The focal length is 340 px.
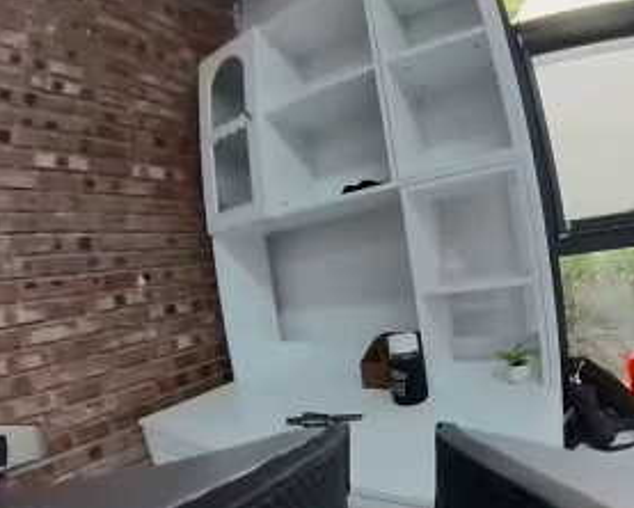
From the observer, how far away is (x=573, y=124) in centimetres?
105.3

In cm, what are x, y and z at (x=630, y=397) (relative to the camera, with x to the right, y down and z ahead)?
(101.1, 49.0, 79.7)

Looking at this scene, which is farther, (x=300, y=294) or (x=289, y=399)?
(x=300, y=294)

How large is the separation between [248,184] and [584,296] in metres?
1.289

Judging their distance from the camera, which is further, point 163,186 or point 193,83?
point 193,83

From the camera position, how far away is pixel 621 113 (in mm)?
945

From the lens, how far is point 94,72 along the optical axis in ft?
3.251

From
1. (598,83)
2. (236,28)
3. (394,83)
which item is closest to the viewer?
(394,83)

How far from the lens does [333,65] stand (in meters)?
1.138

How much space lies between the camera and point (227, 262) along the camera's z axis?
119.8cm

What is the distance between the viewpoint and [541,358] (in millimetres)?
631

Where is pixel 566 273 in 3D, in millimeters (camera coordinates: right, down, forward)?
(936, 75, 1088)

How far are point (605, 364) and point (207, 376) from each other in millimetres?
1512

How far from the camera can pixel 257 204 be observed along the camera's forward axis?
1018 mm

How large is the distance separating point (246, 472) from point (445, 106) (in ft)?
3.432

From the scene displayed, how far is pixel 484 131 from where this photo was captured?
85.6 cm

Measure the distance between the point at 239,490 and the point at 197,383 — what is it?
4.077ft

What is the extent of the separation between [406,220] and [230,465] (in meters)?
0.729

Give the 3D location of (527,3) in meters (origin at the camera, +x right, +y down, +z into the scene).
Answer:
(0.836, -1.088, 1.094)

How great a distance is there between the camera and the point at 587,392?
33.81 inches

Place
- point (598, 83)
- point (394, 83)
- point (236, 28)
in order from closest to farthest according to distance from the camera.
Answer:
point (394, 83), point (598, 83), point (236, 28)

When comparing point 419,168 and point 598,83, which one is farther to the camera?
point 598,83

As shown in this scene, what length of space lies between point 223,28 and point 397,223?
1231 millimetres
